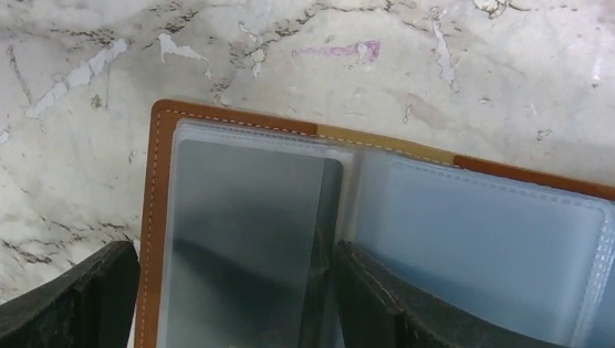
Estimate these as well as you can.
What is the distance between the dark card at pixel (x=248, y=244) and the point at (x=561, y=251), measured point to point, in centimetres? 8.5
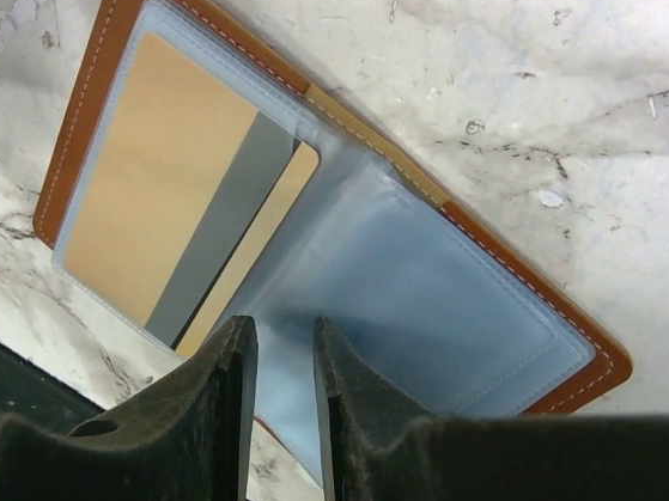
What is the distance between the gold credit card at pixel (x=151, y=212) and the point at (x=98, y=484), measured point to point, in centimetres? 11.7
